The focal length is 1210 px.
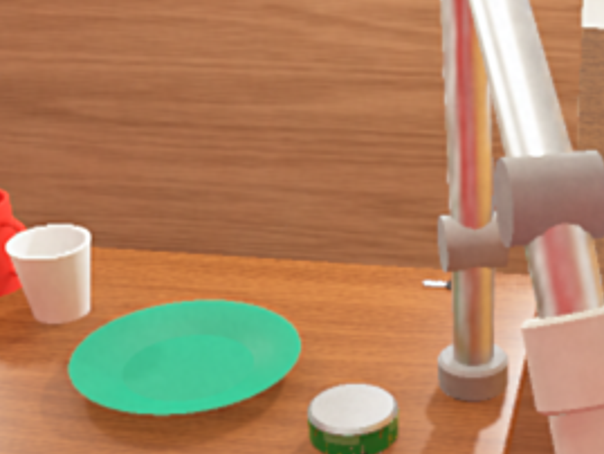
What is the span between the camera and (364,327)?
133.7cm

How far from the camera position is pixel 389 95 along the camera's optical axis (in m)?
1.750

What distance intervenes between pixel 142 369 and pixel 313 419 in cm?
24.1

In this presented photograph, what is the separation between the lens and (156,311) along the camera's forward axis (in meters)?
1.365

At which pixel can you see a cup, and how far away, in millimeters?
(55, 277), 1364 millimeters

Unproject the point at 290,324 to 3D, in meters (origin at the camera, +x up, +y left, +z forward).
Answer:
(-0.105, 0.011, 1.310)

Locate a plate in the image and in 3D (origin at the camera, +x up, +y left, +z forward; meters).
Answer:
(185, 356), at (-0.137, 0.122, 1.299)

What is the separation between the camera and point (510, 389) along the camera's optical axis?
3.919ft

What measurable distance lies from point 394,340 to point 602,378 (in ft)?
2.051

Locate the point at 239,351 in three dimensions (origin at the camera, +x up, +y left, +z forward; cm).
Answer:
(-13.3, 6.6, 129.9)

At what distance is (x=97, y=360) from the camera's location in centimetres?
128.6

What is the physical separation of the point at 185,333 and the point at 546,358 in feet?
2.294

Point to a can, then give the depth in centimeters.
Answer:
[353,421], 110.2 centimeters

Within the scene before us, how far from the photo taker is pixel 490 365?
1174mm

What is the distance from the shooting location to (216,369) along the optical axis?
1.268 m

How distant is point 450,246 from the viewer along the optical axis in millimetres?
1116
